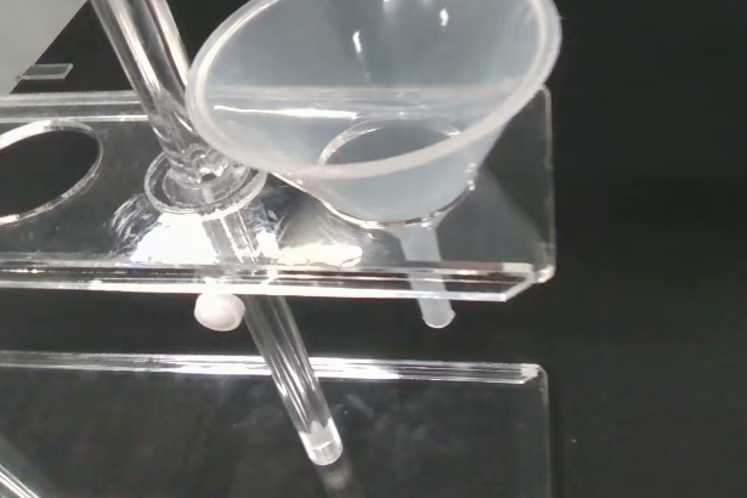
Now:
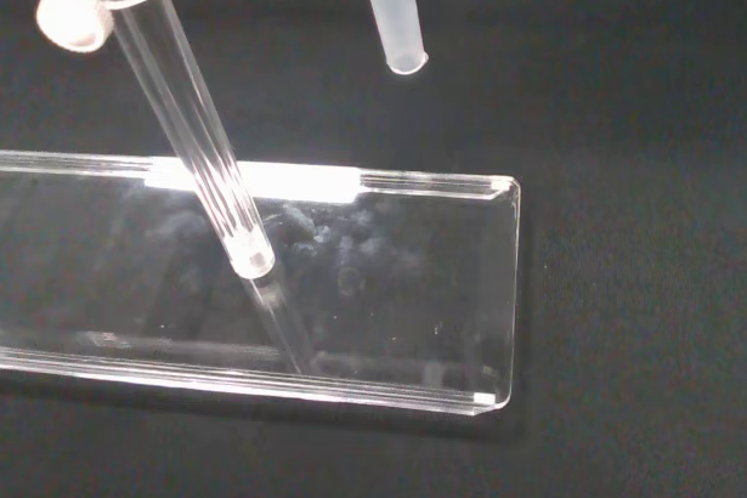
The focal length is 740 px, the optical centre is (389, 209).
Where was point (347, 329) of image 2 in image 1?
out of view
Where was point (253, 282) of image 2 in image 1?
[325, 468]
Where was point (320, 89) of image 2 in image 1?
hidden
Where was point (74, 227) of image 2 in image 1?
[173, 422]
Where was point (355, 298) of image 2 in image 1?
[412, 479]
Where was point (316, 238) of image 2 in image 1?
[376, 426]
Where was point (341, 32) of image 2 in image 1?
hidden
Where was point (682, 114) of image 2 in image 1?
[680, 299]
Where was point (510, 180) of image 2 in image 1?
[538, 367]
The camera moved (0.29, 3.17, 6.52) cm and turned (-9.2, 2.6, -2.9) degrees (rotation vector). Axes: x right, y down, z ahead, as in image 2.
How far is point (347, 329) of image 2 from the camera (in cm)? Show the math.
Same point in image 1: out of view, so can't triangulate
Depth by eye ≈ 26.8 cm
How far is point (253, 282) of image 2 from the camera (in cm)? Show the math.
Same point in image 1: (325, 468)
Lens distortion: small
Corrected for the turn = (325, 468) rotated by (9.2, -2.6, 2.9) degrees = (285, 337)
Disparity in y = 337 - 282 = 55 px
Pixels from centre = 337 - 209 = 128 px
Depth = (focal length * move down - pixels from centre * move ahead) / disparity = (740 * 3.17 - 128 * 6.52) / 55 = (2345.8 - 834.56) / 55 = 1511.24 / 55 = 27.5 cm
